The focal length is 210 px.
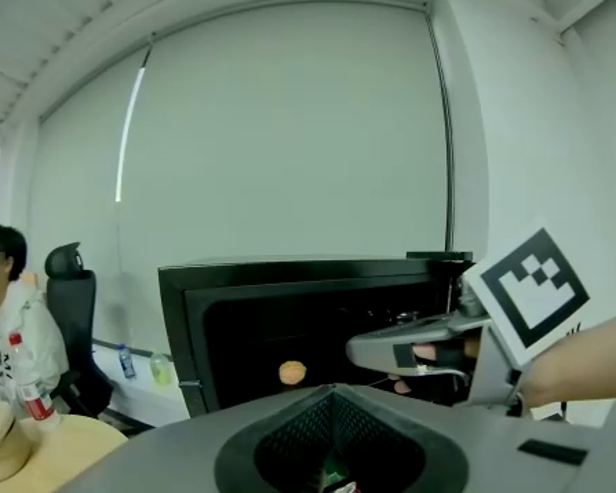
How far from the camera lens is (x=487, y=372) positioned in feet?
0.273

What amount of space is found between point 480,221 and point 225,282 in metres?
0.885

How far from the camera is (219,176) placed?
3.128ft

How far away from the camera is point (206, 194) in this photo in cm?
96.1

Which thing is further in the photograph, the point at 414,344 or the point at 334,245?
the point at 334,245

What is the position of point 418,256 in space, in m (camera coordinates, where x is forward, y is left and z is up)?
(0.310, -0.177, -0.013)

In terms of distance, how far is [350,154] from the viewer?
89.5 centimetres

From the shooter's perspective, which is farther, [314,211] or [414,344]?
[314,211]

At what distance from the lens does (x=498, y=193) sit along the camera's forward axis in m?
0.606

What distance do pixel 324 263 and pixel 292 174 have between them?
31.02 inches

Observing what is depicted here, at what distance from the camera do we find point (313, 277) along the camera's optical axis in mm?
209

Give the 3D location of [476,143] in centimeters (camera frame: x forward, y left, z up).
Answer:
(66.9, -65.7, 44.6)

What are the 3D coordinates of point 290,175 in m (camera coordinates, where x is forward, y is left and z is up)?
(0.922, 0.080, 0.314)

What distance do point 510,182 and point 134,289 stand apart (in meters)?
1.887

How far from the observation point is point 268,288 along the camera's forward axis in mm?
192

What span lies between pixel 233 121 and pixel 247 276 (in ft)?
3.397

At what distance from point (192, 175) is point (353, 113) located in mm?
805

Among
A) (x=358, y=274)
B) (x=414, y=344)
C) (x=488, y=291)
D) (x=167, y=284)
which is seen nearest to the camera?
(x=488, y=291)

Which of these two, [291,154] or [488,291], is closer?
[488,291]

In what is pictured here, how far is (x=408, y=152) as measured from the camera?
87.0 centimetres

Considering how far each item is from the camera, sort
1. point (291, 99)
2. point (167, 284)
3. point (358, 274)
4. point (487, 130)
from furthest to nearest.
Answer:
point (291, 99)
point (487, 130)
point (358, 274)
point (167, 284)

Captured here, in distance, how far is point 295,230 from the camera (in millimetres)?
923

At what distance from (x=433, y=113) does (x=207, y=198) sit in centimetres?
115.0
